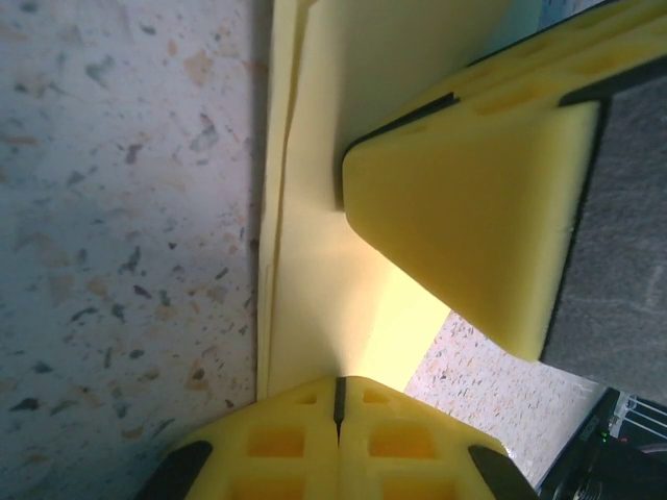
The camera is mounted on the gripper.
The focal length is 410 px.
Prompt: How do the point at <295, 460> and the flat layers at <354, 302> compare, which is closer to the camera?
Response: point at <295, 460>

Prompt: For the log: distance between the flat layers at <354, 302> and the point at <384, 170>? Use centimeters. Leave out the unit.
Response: 3.7

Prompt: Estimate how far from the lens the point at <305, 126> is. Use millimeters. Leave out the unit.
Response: 67

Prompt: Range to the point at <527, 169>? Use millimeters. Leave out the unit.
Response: 44

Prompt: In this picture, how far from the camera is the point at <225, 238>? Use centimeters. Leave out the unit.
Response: 6.4

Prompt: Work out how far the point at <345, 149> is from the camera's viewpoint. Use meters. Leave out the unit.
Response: 0.074

